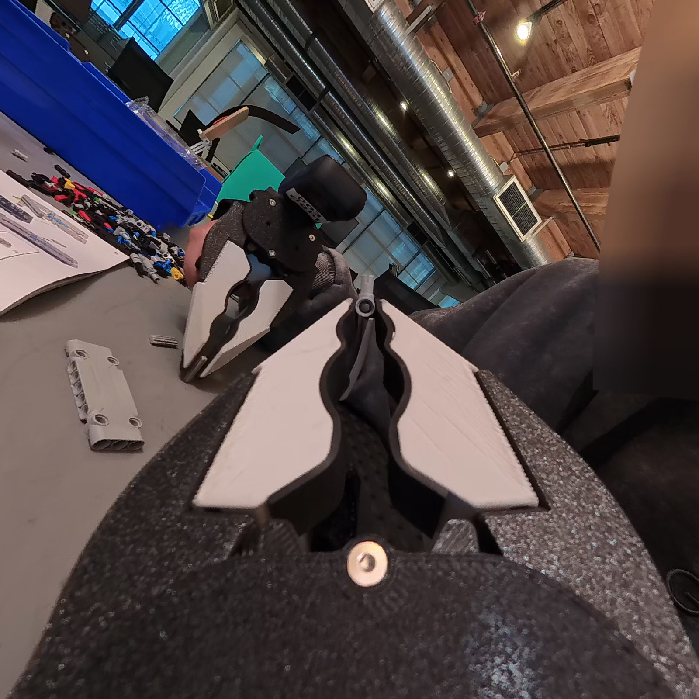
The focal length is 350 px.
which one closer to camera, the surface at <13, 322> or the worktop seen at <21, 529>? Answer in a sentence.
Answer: Measured from the camera, the closer of the surface at <13, 322> and the worktop seen at <21, 529> is the worktop seen at <21, 529>.
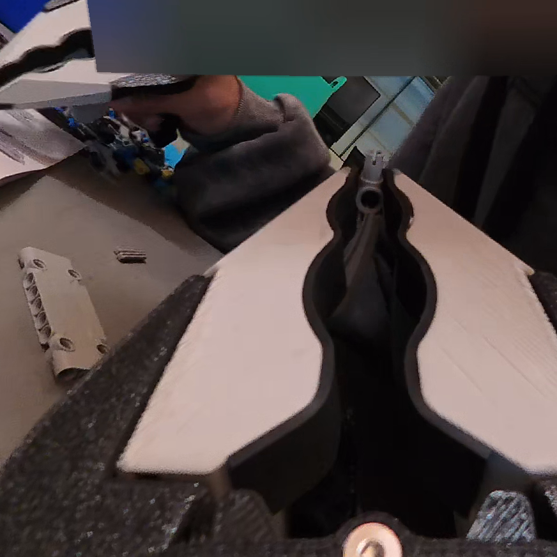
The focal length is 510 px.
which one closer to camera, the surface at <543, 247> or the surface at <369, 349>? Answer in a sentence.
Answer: Measured from the camera, the closer of the surface at <543, 247> and the surface at <369, 349> is the surface at <543, 247>.
